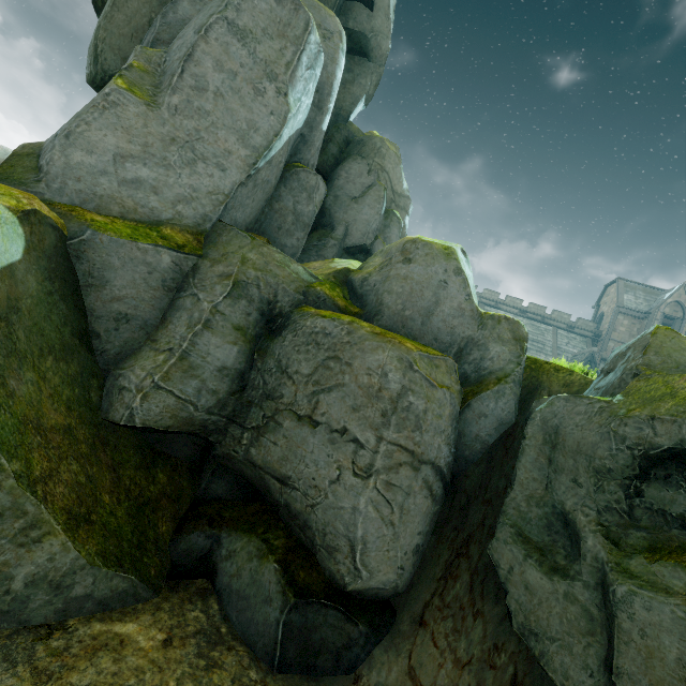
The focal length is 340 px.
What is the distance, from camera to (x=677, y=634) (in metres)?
3.59

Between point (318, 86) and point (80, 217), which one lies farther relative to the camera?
point (318, 86)

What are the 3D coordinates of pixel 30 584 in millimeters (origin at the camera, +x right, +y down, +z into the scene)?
(-4249, 3287, 4664)

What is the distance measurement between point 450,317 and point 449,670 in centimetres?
649

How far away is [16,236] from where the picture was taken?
549 centimetres

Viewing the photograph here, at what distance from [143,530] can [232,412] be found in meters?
2.54

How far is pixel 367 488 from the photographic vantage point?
5.97 meters

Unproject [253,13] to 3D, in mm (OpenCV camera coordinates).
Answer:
(-2306, -8491, 8836)

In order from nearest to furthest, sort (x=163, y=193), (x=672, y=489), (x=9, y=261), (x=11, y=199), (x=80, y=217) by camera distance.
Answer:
(x=672, y=489) → (x=9, y=261) → (x=11, y=199) → (x=80, y=217) → (x=163, y=193)

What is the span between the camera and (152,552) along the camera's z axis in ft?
20.4

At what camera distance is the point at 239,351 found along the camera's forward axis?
7.11 meters

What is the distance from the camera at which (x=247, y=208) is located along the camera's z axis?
9.84m

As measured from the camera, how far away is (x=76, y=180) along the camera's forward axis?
720 cm

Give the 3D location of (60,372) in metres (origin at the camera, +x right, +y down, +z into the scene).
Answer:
(-4.85, 0.51, 5.89)

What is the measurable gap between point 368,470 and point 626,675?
3.79 meters

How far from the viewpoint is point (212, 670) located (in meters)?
5.10

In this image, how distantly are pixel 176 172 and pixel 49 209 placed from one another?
2736 mm

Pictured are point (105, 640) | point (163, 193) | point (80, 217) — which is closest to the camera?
point (105, 640)

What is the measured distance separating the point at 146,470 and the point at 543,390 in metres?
8.69

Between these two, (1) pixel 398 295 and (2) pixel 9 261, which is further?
(1) pixel 398 295

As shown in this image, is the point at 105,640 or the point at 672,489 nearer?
the point at 672,489

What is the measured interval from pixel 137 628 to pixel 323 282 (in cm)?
726

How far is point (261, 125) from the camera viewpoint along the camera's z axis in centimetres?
902
